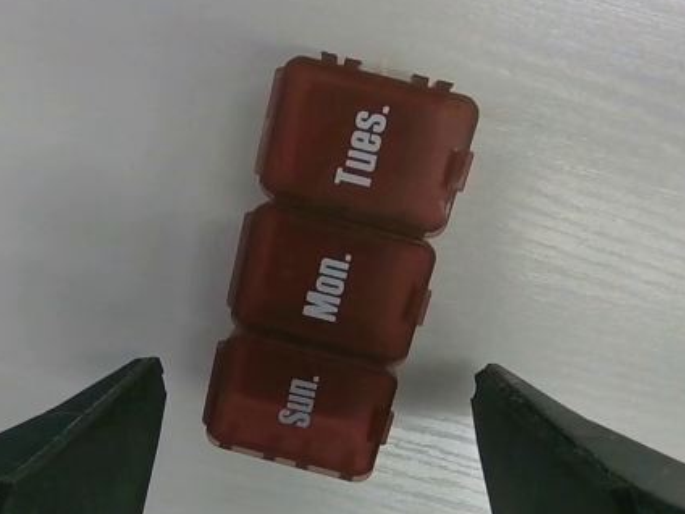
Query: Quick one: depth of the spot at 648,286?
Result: 14.8 centimeters.
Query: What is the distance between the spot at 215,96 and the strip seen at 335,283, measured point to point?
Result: 5.2 centimeters.
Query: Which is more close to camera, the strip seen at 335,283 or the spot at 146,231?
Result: The strip seen at 335,283.
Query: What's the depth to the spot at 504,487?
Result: 12.2 centimeters.
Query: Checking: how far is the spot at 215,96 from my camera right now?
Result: 14.3 centimeters.
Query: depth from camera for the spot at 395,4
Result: 13.7 centimeters.
